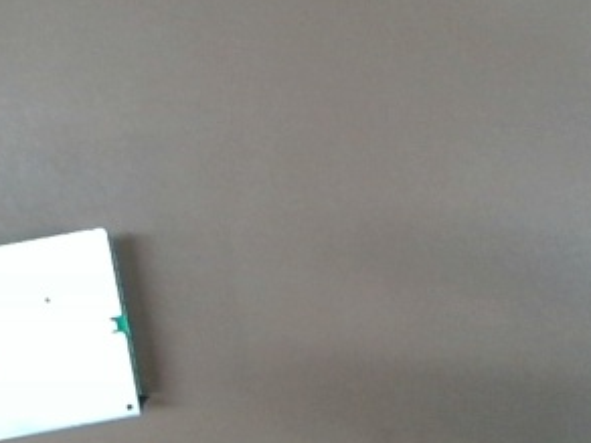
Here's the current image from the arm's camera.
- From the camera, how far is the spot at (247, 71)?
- Roughly 17.2 in
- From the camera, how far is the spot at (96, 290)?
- Roughly 15.6 in
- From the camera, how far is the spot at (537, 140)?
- Roughly 17.7 in
